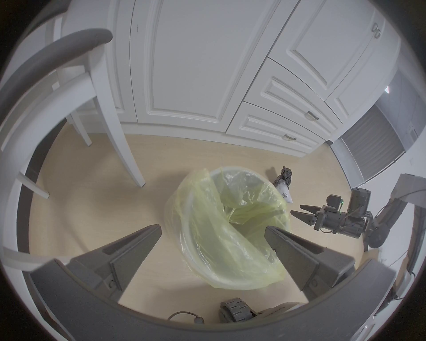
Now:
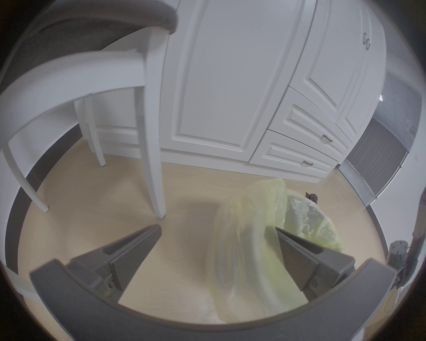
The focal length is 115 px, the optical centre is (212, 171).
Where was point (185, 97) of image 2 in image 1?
[154, 73]
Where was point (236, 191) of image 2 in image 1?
[212, 160]
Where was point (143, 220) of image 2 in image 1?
[127, 189]
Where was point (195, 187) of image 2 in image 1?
[172, 157]
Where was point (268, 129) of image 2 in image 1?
[244, 101]
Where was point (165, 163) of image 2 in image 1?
[144, 136]
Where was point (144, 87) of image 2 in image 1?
[96, 97]
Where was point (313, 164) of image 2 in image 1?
[296, 138]
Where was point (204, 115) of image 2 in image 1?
[175, 89]
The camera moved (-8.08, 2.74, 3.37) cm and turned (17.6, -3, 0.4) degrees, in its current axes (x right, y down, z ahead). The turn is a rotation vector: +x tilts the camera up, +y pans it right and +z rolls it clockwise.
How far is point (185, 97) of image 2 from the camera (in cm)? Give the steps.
In image 1: (154, 73)
Lens distortion: too large to triangulate
Depth ≈ 32.0 cm
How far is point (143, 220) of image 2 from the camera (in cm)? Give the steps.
In image 1: (127, 189)
Lens distortion: too large to triangulate
Depth ≈ 30.5 cm
